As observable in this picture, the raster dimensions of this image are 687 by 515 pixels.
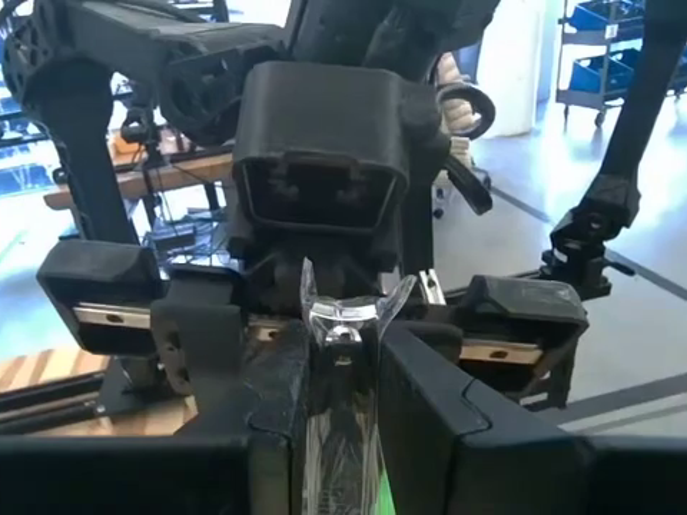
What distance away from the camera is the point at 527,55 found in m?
3.973

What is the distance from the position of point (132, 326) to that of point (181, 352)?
35 mm

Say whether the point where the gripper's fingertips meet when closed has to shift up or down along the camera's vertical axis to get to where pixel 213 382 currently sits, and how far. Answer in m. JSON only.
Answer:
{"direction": "down", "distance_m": 0.021}

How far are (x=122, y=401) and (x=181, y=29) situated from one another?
0.464 metres

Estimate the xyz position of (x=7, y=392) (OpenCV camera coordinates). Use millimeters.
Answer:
(-458, 185, 587)

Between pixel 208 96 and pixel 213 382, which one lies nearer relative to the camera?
pixel 213 382

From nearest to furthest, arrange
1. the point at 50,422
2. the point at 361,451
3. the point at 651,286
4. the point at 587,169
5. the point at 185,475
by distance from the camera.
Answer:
the point at 185,475
the point at 361,451
the point at 50,422
the point at 651,286
the point at 587,169

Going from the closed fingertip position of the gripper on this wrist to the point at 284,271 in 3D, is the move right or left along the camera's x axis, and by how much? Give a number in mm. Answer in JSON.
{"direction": "left", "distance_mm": 21}

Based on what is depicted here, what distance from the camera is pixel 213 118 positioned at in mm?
234

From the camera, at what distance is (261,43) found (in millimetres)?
213

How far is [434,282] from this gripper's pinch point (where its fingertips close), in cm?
48.8

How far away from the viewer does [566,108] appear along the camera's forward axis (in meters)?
4.664

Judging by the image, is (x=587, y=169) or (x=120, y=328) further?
(x=587, y=169)

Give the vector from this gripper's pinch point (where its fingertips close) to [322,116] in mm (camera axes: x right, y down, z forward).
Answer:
(-6, -58, 16)

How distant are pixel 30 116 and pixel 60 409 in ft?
1.233

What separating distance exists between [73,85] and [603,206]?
0.595m

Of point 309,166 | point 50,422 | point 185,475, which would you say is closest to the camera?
point 185,475

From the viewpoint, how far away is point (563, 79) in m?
4.353

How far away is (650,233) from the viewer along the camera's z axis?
2.639m

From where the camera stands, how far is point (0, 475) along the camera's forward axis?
0.105 ft

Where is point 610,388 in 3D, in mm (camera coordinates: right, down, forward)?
(908, 450, 1660)

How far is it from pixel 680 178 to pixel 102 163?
3767 millimetres

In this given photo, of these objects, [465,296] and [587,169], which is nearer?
[465,296]

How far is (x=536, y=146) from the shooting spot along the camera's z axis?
415.0 centimetres

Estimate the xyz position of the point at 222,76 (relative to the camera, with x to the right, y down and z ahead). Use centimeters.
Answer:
(-5.9, -8.8, 22.1)

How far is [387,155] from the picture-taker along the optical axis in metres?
0.125
